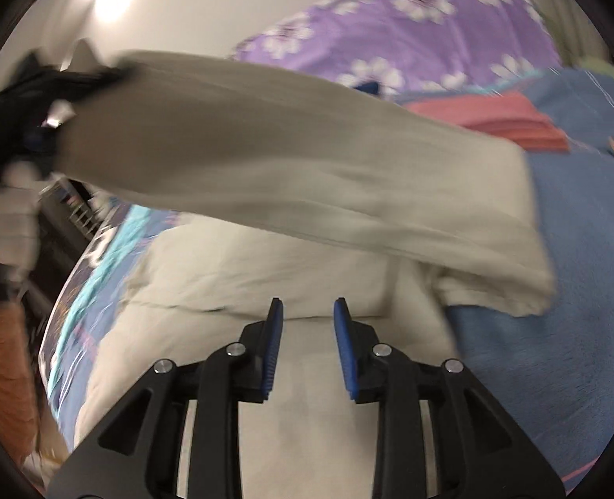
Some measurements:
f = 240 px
Q1. What's the z-distance of the spot at pixel column 378, row 306 from the camera?
A1. I'd say 14.2 centimeters.

Q2. Guess how far the spot at pixel column 351, row 53 is from the lens.
A2. The spot at pixel column 351, row 53 sits about 66.7 centimeters away.

Q3. Tell which is farther away: the spot at pixel column 412, row 284 or the spot at pixel column 399, row 385.
A3. That's the spot at pixel column 412, row 284.

